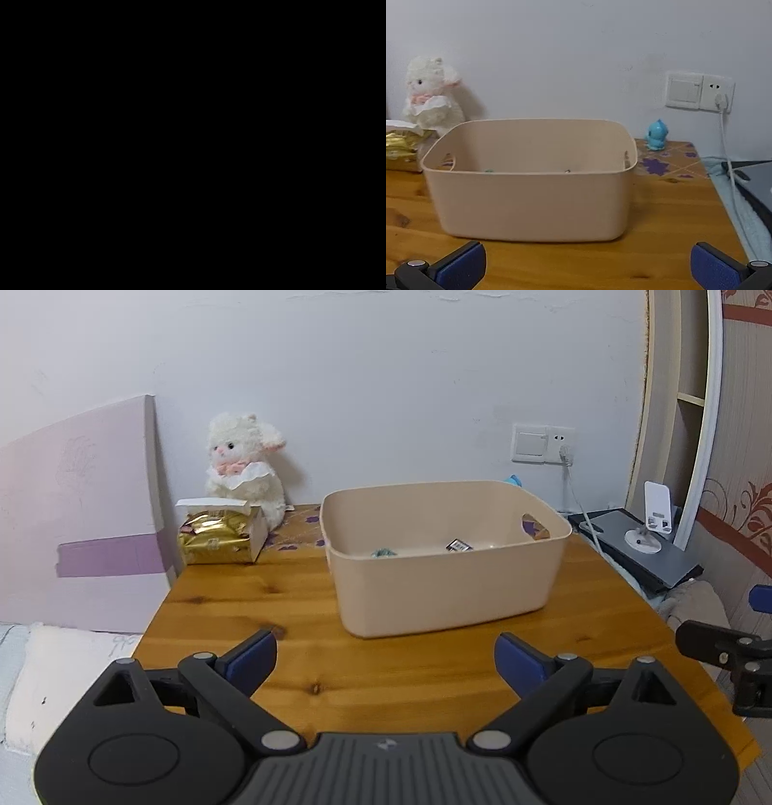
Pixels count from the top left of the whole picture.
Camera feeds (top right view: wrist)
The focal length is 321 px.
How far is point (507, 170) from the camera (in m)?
0.591
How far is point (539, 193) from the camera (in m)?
0.389
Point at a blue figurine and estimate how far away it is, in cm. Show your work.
Pixel: (657, 135)
Edges: (653, 150), (660, 119)
Apparent span = √((660 − 653)² + (150 − 119)²) = 32 px
True span ≈ 7.5 cm
Depth = focal length × true span / apparent span = 321 × 7.5 / 32 = 75.2 cm
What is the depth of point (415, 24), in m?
0.695
